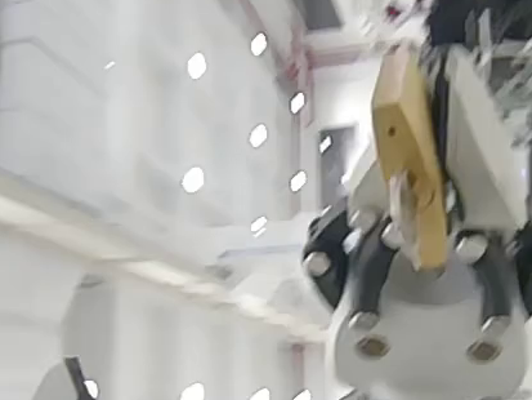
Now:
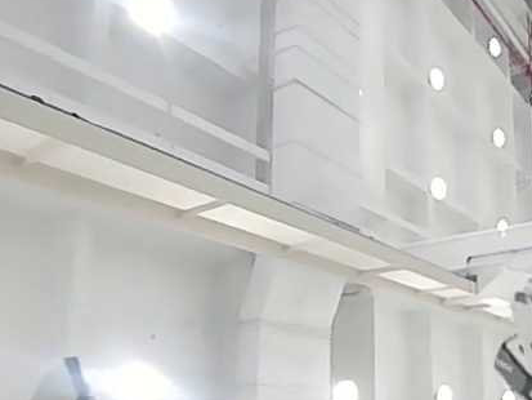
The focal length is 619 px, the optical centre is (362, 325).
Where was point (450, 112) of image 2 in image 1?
[208, 103]
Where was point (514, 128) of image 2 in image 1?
[275, 127]
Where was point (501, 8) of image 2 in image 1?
[266, 6]
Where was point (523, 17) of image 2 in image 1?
[287, 20]
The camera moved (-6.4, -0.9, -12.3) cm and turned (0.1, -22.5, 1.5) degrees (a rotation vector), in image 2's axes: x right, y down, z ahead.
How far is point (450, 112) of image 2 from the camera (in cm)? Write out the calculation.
In image 1: (208, 103)
Lens distortion: small
Without the rotation = (208, 103) rotated by (-0.1, 22.5, -1.5) degrees = (449, 110)
Shift in y = 110 − 112 = -2 px, too small to triangulate
Depth ≈ 731.7 cm
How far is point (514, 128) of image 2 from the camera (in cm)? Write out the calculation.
In image 1: (275, 127)
Lens distortion: small
Without the rotation = (275, 127) rotated by (-0.1, 22.5, -1.5) degrees = (517, 123)
Shift in y = 123 − 128 = -5 px, too small to triangulate
Depth ≈ 822.2 cm
